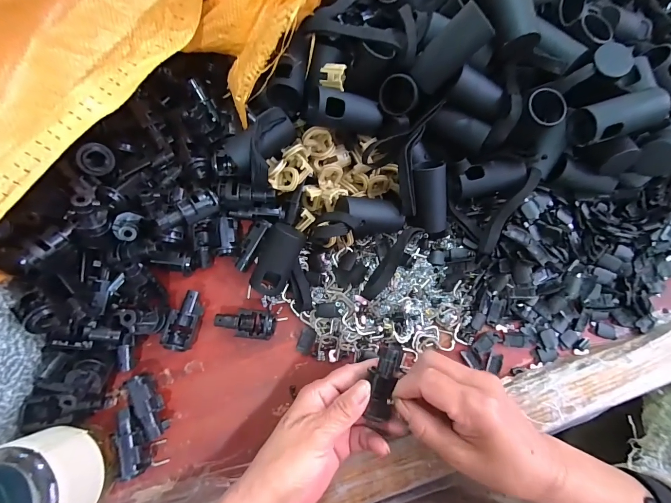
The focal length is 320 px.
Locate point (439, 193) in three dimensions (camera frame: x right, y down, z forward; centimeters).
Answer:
(9.5, -5.3, 28.7)

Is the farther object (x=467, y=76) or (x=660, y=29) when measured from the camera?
(x=660, y=29)

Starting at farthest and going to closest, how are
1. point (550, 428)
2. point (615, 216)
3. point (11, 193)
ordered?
point (615, 216) → point (550, 428) → point (11, 193)

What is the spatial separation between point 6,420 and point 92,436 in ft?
0.209

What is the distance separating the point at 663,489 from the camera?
8.21 inches

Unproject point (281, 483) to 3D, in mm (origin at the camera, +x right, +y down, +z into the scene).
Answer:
(-35, 150, 204)

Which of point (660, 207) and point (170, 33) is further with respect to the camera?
point (660, 207)

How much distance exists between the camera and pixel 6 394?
0.802ft

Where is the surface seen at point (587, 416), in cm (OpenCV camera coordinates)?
(21.7, 14.2, 27.2)

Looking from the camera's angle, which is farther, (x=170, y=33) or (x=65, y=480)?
(x=170, y=33)

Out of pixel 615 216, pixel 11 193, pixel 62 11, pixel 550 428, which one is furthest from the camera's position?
pixel 615 216

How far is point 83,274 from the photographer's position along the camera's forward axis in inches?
11.33

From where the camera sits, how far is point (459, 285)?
297 millimetres

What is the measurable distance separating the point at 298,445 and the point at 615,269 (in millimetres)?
313

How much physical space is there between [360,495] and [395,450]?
1.75 inches

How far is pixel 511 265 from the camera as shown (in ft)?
0.985

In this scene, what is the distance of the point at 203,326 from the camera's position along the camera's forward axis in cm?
30.2

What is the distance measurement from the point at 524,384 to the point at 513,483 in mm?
108

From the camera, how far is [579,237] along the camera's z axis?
0.297m

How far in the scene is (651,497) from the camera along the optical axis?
0.669 ft

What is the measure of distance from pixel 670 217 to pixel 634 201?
30mm

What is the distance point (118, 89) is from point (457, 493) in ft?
1.424

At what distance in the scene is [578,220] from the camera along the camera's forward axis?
292 mm
